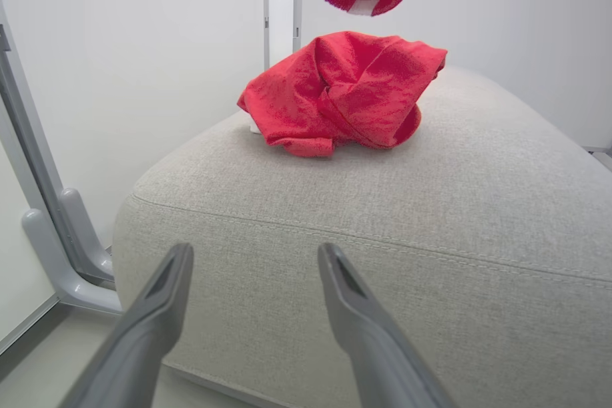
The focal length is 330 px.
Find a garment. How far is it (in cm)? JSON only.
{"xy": [334, 97], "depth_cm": 31.8}
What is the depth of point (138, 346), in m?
0.073
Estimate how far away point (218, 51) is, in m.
1.006
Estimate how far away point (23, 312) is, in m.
0.531
